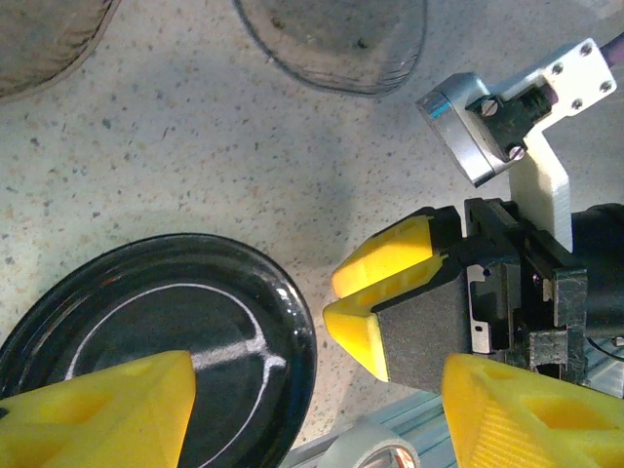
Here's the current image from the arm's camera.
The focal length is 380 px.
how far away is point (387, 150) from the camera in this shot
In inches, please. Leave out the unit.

10.4

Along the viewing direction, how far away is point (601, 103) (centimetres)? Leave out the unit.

48.5

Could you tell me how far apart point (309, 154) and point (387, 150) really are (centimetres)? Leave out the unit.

6.7

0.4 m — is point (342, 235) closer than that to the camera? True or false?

True.

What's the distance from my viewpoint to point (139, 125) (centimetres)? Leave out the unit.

17.2

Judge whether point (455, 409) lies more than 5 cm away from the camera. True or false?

True.

